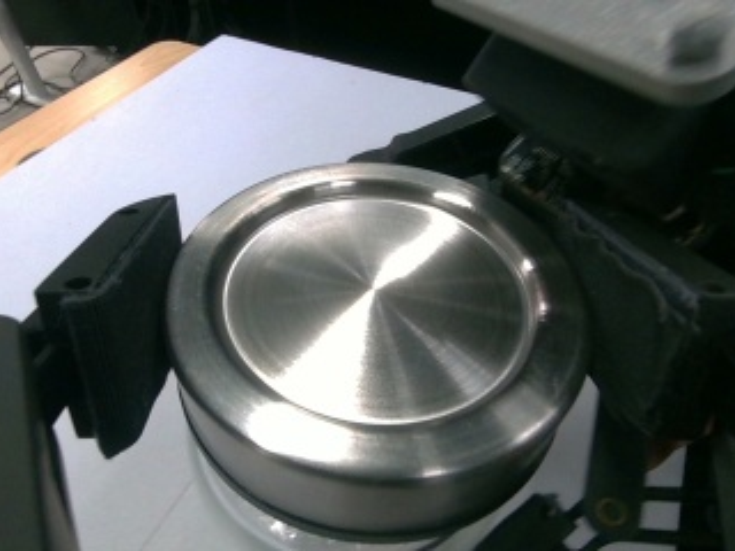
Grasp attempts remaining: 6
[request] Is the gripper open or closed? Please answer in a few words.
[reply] Open
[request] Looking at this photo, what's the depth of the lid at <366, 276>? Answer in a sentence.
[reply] Seen from the camera, the lid at <366, 276> lies at a depth of 0.090 m.
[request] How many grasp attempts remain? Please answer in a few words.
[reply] 6 grasp attempts
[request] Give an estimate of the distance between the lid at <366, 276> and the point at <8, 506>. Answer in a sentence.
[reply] The 3D distance between the lid at <366, 276> and the point at <8, 506> comes to 0.060 m.
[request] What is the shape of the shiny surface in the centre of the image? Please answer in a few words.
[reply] Round
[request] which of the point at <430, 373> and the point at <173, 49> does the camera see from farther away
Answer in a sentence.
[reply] Of the two, the point at <430, 373> and the point at <173, 49>, the farther is the point at <173, 49>.
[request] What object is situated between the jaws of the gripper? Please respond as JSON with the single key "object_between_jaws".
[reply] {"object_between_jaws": "container with a metal lid"}
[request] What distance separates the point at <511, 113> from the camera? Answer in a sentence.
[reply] The camera depth at the point at <511, 113> is 0.093 m.
